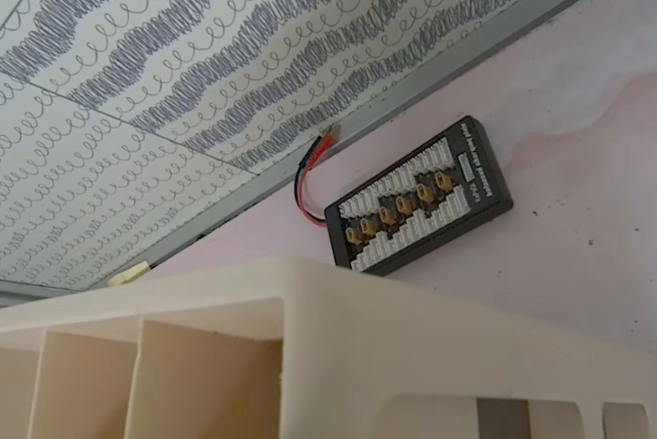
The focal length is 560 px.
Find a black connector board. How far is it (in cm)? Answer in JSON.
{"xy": [439, 191], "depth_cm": 40.2}
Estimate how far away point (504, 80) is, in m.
0.41
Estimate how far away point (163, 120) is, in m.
0.49
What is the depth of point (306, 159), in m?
0.53
